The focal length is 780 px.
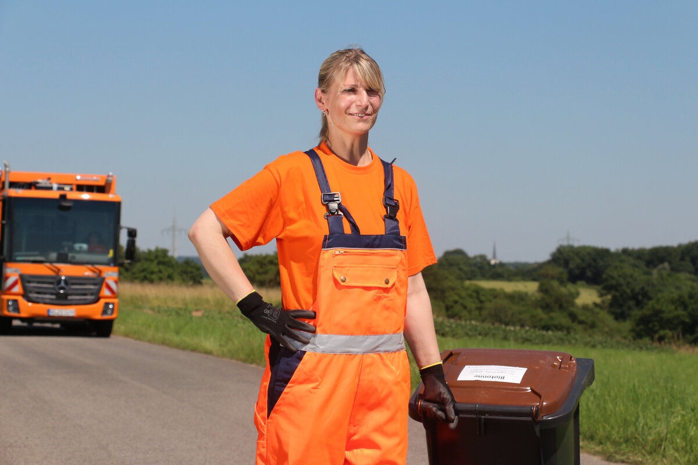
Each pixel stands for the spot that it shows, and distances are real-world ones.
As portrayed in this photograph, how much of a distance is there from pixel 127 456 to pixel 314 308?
12.2ft

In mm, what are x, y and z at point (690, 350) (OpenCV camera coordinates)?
(12162, 4199, 27922)

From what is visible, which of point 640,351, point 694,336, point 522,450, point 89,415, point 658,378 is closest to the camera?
point 522,450

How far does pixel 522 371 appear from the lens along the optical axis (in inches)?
130

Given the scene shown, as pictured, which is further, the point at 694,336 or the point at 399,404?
the point at 694,336

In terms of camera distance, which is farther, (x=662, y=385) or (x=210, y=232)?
(x=662, y=385)

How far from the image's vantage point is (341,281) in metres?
2.50

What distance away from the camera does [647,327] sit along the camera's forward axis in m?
61.9

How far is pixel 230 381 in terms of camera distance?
30.7 ft

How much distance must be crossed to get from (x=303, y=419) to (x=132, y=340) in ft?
45.5

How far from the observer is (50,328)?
795 inches

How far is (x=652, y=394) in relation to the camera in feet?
23.4

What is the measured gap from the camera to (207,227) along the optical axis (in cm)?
259

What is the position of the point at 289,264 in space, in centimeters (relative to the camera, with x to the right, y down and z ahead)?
(-20, 11, 262)

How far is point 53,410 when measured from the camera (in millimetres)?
7379

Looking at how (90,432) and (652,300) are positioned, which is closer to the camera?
(90,432)

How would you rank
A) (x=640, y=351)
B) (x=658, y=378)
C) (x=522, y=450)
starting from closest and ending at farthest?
(x=522, y=450) < (x=658, y=378) < (x=640, y=351)

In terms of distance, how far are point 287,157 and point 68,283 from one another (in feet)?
47.2

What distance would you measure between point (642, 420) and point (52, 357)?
8828 mm

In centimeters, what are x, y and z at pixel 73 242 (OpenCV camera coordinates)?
(-560, 20, 1594)

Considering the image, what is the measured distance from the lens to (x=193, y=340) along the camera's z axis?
1351 cm

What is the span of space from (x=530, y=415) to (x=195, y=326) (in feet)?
43.7

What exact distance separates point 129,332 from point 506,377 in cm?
1486
